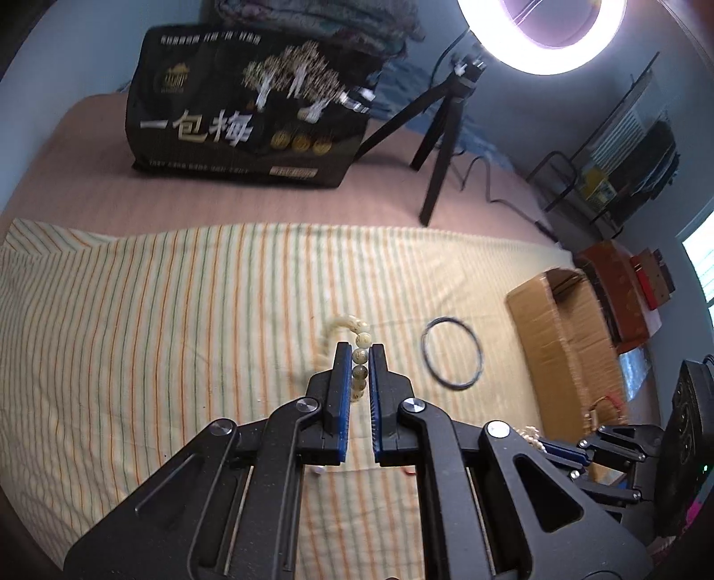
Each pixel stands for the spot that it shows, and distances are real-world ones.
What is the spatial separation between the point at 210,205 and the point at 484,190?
1.437ft

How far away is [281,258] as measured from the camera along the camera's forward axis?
215 mm

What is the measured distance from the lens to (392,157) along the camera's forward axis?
0.376 m

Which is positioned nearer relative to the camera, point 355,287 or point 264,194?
point 355,287

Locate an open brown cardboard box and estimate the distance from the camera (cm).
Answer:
(562,339), 20.7 cm

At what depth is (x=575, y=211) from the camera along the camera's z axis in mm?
2021

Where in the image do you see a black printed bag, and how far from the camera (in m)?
[250,120], 0.199 m

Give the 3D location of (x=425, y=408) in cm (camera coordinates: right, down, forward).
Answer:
(2.1, 4.0, 7.8)

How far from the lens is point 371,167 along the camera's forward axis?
0.341 m

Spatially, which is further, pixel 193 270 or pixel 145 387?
pixel 193 270

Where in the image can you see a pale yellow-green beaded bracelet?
(359, 357)

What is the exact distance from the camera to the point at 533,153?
1677 mm

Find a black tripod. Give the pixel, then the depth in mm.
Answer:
(446, 140), 259 mm

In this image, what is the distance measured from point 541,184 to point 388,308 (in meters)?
2.282

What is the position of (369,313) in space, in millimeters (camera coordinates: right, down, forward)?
(10, 26, 220)

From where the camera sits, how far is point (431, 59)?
1.101 metres

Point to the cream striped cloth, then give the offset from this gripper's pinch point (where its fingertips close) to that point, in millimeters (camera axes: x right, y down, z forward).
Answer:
(156, 334), offset (-135, 1, 17)

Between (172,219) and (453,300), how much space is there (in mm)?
274

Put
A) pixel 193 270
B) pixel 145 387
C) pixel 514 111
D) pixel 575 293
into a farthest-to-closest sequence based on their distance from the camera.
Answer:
pixel 514 111, pixel 575 293, pixel 193 270, pixel 145 387

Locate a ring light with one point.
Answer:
[553,40]

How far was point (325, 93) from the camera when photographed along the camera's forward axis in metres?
0.207

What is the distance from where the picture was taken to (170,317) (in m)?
0.157

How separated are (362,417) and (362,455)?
0.028 meters
